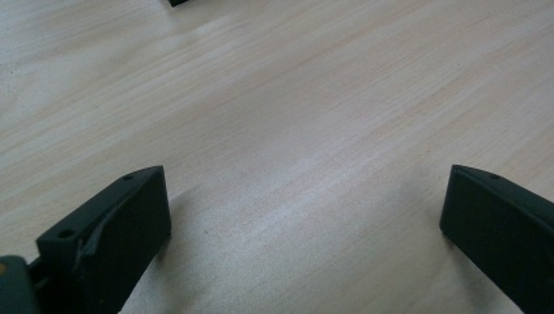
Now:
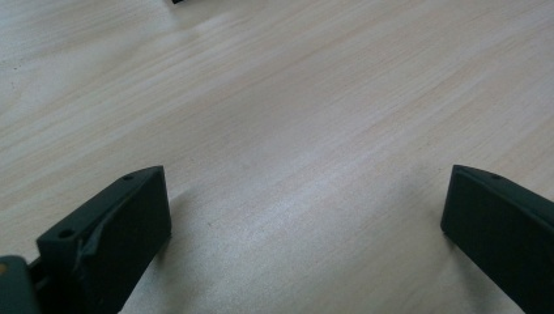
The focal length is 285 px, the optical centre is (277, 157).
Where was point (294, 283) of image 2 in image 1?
[292, 293]
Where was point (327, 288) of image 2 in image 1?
[325, 298]
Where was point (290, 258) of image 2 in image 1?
[288, 267]
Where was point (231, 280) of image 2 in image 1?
[228, 290]
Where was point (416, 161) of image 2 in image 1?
[415, 169]
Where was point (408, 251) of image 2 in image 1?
[407, 261]
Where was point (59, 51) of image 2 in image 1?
[56, 55]
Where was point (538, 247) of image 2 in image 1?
on the gripper
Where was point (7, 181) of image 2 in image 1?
[1, 187]
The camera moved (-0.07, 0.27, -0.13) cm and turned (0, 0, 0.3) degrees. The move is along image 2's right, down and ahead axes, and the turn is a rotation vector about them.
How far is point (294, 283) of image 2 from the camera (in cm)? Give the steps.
In image 1: (292, 293)
Lens distortion: small
With the camera's turn undone = (292, 293) rotated by (0, 0, -0.3) degrees = (293, 293)
Parallax in y = 293 - 283 = 10 px
Pixels from centre = 293 - 157 = 136 px
Depth = (focal length * move down - pixels from centre * move ahead) / parallax = (285 * 0.27 - 136 * (-0.13)) / 10 = (76.95 - (-17.68)) / 10 = 94.63 / 10 = 9.5 cm
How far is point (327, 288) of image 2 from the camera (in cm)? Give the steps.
In image 1: (325, 298)
Lens distortion: small
With the camera's turn undone = (325, 298) rotated by (0, 0, -0.3) degrees = (326, 298)
Parallax in y = 298 - 288 = 10 px
Pixels from centre = 298 - 157 = 141 px
Depth = (focal length * move down - pixels from centre * move ahead) / parallax = (285 * 0.27 - 141 * (-0.13)) / 10 = (76.95 - (-18.33)) / 10 = 95.28 / 10 = 9.5 cm
